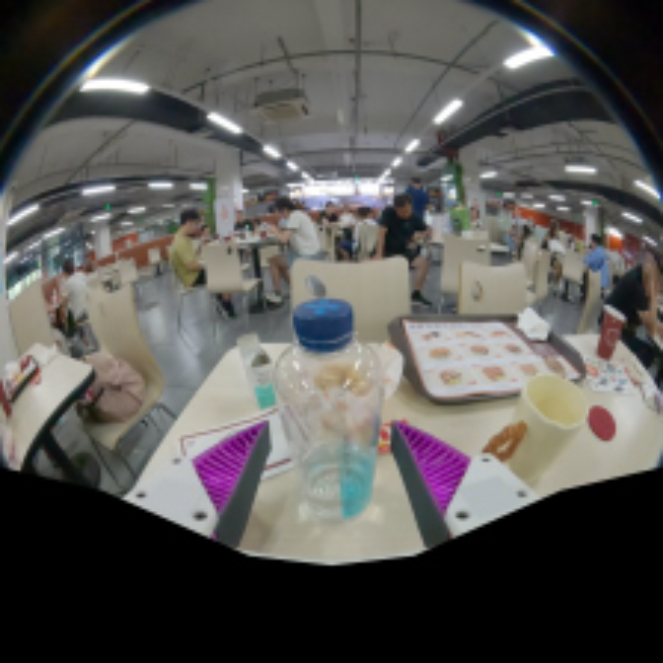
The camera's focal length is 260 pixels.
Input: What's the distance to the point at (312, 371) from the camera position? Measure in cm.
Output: 12.9 cm
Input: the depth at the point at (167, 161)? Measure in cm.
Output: 448.0 cm
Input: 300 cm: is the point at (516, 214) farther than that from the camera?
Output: yes
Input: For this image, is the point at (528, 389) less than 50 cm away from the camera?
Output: yes
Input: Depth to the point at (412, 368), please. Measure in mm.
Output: 410 mm
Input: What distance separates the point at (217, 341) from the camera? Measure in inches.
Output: 91.7 in
